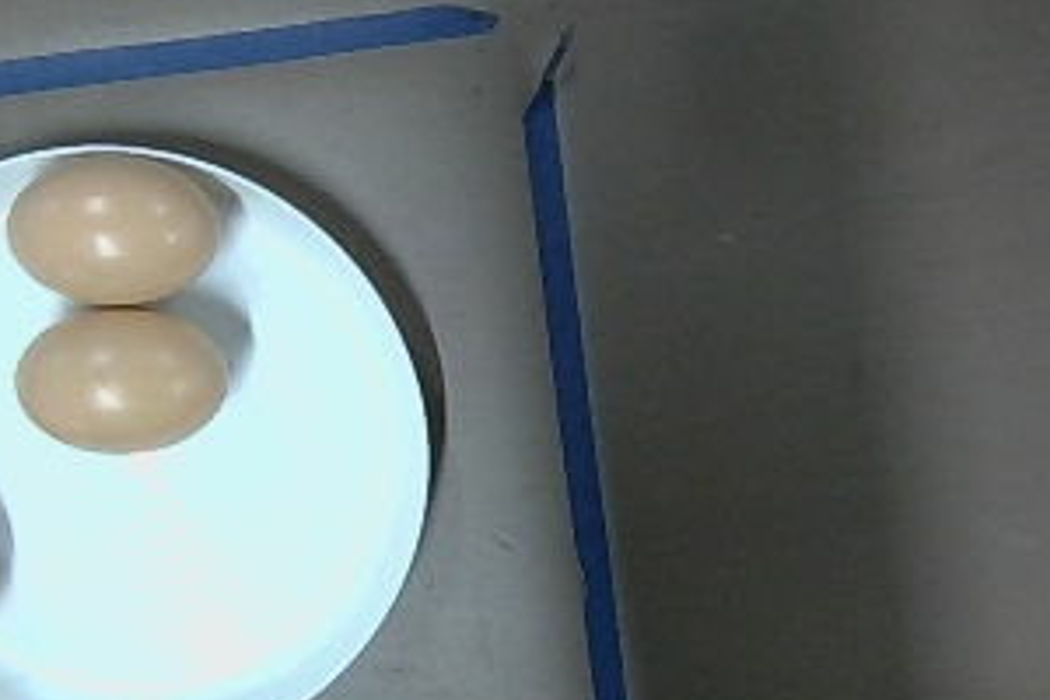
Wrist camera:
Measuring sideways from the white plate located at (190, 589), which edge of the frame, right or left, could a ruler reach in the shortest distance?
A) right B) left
B)

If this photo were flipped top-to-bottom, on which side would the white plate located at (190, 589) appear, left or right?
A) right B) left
B)

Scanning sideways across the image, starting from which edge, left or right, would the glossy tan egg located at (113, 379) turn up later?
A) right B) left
A)

